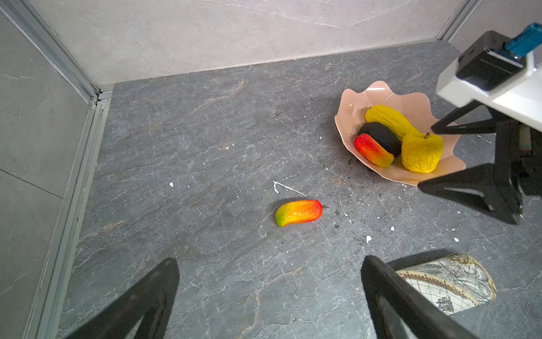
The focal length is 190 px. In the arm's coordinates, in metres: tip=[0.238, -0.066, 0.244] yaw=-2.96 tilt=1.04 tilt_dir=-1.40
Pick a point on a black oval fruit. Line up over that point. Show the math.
Black oval fruit: pixel (381, 133)
Going straight down, the gripper lands at: (266, 288)
Error right in the picture ≈ 0.237 m
Error up in the picture ≈ 0.250 m
Picture right, in the arm's axes = (cos(yaw), sin(yaw)) = (cos(-2.96), sin(-2.96)) = (-0.984, -0.181)
Picture up, in the arm's axes = (-sin(yaw), cos(yaw)) = (0.181, -0.984)
Move = error right * picture right + error up * picture up = 0.237 * (-0.984, -0.181) + 0.250 * (0.181, -0.984) = (-0.188, -0.289) m
Target = tip + move = (0.238, -0.066) + (-0.188, -0.289) = (0.050, -0.355) m
Length of the move = sqrt((-0.188)^2 + (-0.289)^2) = 0.345 m
Lined up to begin with (within 0.02 m)? 0.345 >= 0.02, so no
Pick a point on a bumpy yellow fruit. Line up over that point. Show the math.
Bumpy yellow fruit: pixel (420, 150)
Going straight down, the gripper lands at: (266, 288)
Error right in the picture ≈ 0.287 m
Error up in the picture ≈ 0.199 m
Picture right, in the arm's axes = (cos(yaw), sin(yaw)) = (cos(-2.96), sin(-2.96)) = (-0.984, -0.181)
Picture up, in the arm's axes = (-sin(yaw), cos(yaw)) = (0.181, -0.984)
Move = error right * picture right + error up * picture up = 0.287 * (-0.984, -0.181) + 0.199 * (0.181, -0.984) = (-0.246, -0.248) m
Target = tip + move = (0.238, -0.066) + (-0.246, -0.248) = (-0.008, -0.314) m
Length of the move = sqrt((-0.246)^2 + (-0.248)^2) = 0.349 m
Lined up to begin with (within 0.02 m)? 0.349 >= 0.02, so no
